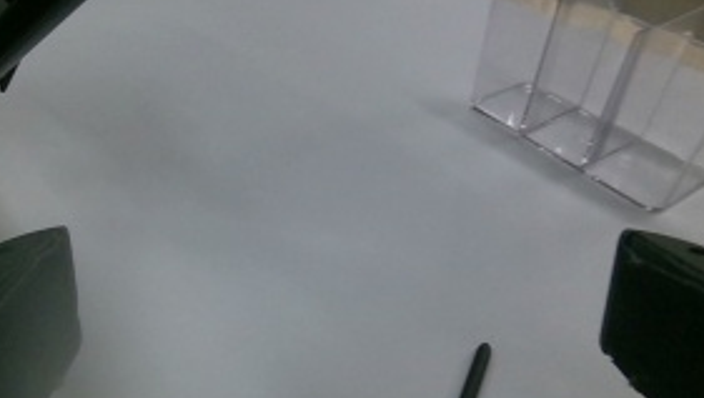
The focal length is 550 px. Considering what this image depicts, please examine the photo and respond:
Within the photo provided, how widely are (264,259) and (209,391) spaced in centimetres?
7.0

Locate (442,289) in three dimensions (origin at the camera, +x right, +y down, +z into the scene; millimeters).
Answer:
(38, 39, 242)

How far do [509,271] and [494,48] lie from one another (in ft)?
0.463

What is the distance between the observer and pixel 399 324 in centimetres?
22.7

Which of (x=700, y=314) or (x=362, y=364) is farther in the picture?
(x=362, y=364)

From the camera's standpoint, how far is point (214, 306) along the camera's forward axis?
22.6 cm

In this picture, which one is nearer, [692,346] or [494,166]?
[692,346]

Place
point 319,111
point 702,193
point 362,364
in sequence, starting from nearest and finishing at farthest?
point 362,364 < point 702,193 < point 319,111

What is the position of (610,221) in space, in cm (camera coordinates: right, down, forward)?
(12.6, 1.1, 28.3)

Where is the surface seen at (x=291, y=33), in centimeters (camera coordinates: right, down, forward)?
(-4.9, -13.2, 43.6)

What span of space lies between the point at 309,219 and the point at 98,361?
0.117 metres

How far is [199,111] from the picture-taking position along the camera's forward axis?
0.343 metres

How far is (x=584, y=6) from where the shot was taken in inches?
10.78

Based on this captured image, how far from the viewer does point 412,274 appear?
0.248m

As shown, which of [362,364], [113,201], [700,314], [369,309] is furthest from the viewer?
[113,201]

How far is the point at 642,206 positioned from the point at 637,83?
64mm

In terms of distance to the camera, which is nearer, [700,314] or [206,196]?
[700,314]

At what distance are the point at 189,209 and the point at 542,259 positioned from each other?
0.172 meters

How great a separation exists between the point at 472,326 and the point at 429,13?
32.2 centimetres

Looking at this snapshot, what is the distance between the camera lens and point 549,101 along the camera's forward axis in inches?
12.18

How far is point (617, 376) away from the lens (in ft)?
0.707

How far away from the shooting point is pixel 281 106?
1.150 feet

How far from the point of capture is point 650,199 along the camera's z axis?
0.287m
